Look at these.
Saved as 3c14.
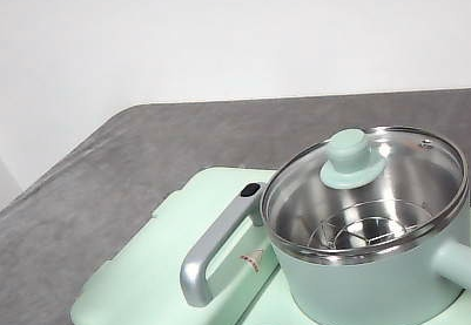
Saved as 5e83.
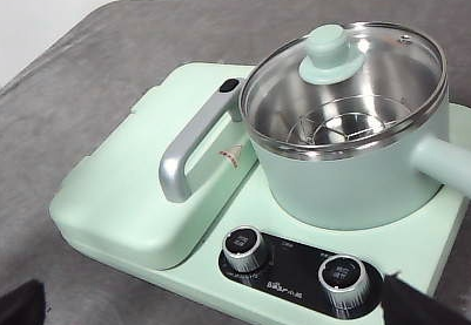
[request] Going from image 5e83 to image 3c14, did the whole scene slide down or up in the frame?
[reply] down
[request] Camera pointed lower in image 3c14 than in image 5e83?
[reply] no
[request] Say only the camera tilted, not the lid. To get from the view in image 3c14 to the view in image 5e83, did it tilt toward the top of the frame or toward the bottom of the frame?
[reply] toward the bottom of the frame
